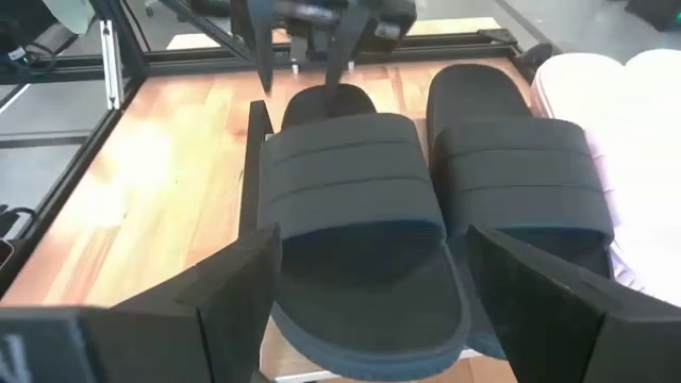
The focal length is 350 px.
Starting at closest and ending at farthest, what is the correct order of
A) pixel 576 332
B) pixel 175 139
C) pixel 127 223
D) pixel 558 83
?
pixel 576 332 < pixel 558 83 < pixel 127 223 < pixel 175 139

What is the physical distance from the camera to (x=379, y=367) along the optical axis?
0.14 m

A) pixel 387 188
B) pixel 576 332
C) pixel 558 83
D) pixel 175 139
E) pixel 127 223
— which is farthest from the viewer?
pixel 175 139

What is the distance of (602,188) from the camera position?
0.20 metres

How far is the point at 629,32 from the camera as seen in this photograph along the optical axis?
8.873 feet

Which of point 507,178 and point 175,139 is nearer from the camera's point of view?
point 507,178

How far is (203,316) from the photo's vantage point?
64 millimetres

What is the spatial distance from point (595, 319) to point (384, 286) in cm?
10.7

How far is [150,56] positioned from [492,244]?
782mm

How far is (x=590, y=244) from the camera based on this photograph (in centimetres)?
17.9

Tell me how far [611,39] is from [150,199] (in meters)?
3.42

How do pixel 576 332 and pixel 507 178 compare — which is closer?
pixel 576 332

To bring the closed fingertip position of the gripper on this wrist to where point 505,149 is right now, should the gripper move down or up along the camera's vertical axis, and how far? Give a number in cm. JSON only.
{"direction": "up", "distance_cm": 4.1}

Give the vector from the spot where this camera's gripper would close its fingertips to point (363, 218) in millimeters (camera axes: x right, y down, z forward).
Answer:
(1, -5, 51)

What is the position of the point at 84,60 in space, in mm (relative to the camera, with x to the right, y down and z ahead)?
(-502, -257, 680)

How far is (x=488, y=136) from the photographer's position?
0.20 metres

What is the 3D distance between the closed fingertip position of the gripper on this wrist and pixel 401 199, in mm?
59

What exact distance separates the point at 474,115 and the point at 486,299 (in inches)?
8.17

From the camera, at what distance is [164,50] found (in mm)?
707

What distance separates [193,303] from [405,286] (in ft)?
0.38

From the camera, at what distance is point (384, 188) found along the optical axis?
0.548ft

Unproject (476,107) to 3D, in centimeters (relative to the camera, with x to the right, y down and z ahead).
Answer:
(11.1, -6.6, 27.8)

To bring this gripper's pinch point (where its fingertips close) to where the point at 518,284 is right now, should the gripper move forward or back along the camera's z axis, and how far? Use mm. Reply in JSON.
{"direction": "back", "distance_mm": 29}

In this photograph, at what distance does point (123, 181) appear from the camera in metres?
0.48

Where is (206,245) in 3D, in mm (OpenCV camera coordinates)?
(-153, 64, 403)

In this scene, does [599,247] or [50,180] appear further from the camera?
[50,180]
